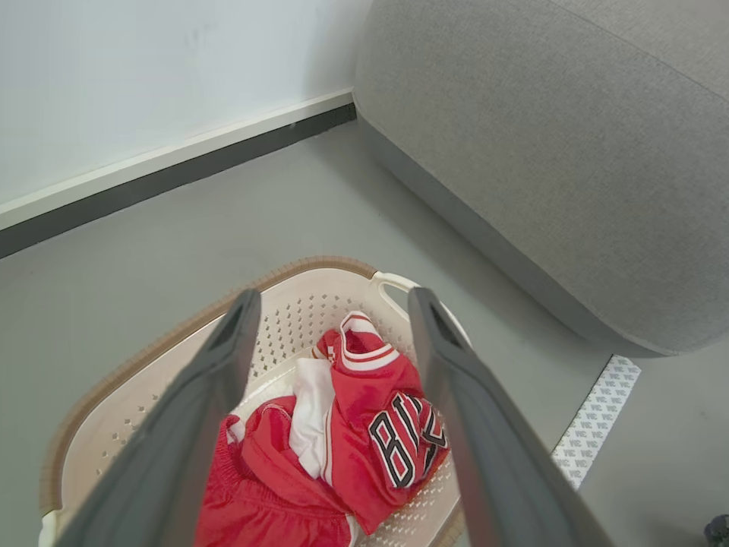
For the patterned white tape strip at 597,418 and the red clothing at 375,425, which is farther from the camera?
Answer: The patterned white tape strip.
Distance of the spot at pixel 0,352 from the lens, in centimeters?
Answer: 35.9 centimeters.
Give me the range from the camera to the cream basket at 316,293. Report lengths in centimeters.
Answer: 36.5 centimeters.
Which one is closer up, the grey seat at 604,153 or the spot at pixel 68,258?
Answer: The grey seat at 604,153.
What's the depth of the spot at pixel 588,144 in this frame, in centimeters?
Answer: 35.7 centimeters.
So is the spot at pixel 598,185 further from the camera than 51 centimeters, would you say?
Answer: No.
